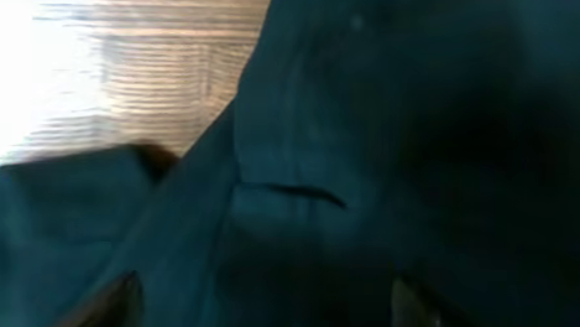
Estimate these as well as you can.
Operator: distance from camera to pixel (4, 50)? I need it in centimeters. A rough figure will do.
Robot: About 12 centimeters
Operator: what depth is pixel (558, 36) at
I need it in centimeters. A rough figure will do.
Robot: About 15 centimeters
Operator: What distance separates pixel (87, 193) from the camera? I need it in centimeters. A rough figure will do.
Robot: About 12 centimeters
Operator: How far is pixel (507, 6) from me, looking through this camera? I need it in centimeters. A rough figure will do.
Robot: About 15 centimeters
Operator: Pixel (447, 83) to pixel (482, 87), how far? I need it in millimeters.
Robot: About 14 millimeters
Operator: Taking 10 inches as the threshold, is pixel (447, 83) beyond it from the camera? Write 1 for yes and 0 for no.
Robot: 0
